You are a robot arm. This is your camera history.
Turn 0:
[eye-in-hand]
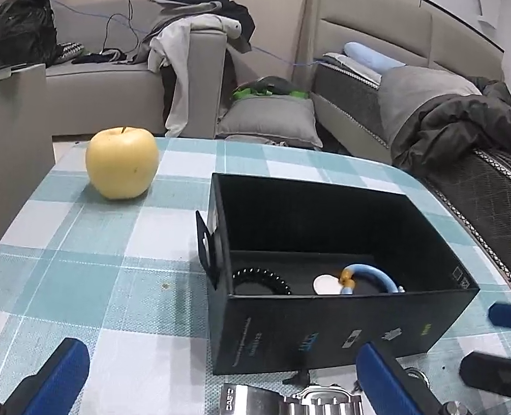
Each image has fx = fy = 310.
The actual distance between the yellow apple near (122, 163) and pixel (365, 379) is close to 26cm.
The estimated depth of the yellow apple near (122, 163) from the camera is 27cm.
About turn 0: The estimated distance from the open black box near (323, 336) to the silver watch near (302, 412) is 4cm.
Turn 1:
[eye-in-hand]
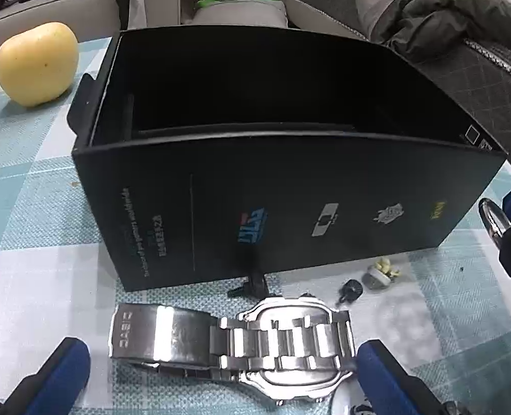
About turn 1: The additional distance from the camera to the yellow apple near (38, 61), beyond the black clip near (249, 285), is 5cm.
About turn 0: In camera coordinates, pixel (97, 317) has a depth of 18cm.
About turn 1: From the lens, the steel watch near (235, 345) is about 9cm away.
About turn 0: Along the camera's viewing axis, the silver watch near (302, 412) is 14cm out.
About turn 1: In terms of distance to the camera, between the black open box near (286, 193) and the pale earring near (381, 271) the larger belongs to the pale earring.
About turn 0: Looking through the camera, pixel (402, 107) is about 83cm away.
